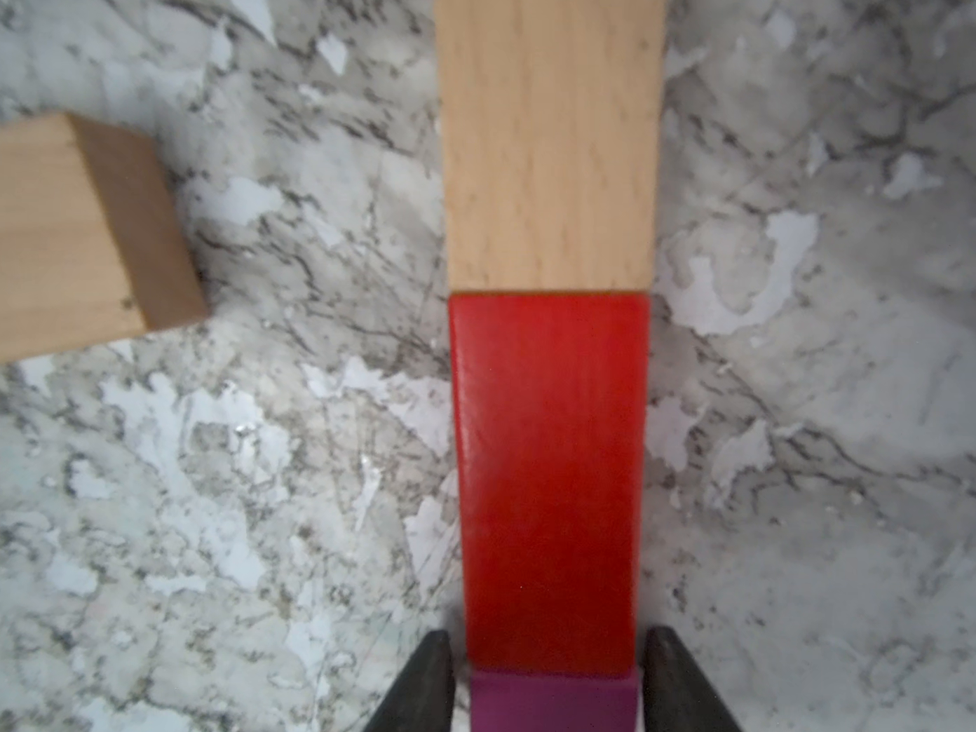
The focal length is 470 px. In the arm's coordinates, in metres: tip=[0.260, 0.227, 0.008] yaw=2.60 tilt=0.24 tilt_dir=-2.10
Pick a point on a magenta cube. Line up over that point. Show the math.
Magenta cube: pixel (553, 726)
Where the gripper would land: (538, 661)
Offset right in the image ≈ 0.003 m
Offset up in the image ≈ -0.004 m
Image right, in the arm's axes = (cos(yaw), sin(yaw)) = (cos(2.60), sin(2.60)) = (-0.857, 0.516)
Image up, in the arm's axes = (-sin(yaw), cos(yaw)) = (-0.516, -0.857)
Move = offset right · image right + offset up · image up = 0.003 · (-0.857, 0.516) + (-0.004) · (-0.516, -0.857) = (-0.001, 0.005) m
New position = tip + move = (0.260, 0.227) + (-0.001, 0.005) = (0.259, 0.232) m
Length of the move = √((-0.001)² + 0.005²) = 0.005 m
Lined up to begin with (within 0.02 m)? 0.005 < 0.02, so yes
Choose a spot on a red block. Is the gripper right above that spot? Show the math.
Red block: pixel (548, 355)
Where the gripper would land: (538, 661)
Offset right in the image ≈ 0.002 m
Offset up in the image ≈ 0.059 m
Image right, in the arm's axes = (cos(yaw), sin(yaw)) = (cos(2.60), sin(2.60)) = (-0.857, 0.516)
Image up, in the arm's axes = (-sin(yaw), cos(yaw)) = (-0.516, -0.857)
Move = offset right · image right + offset up · image up = 0.002 · (-0.857, 0.516) + 0.059 · (-0.516, -0.857) = (-0.032, -0.050) m
New position = tip + move = (0.260, 0.227) + (-0.032, -0.050) = (0.228, 0.177) m
Length of the move = √((-0.032)² + (-0.050)²) = 0.059 m
Lined up (within 0.02 m)? 0.059 ≥ 0.02, so no
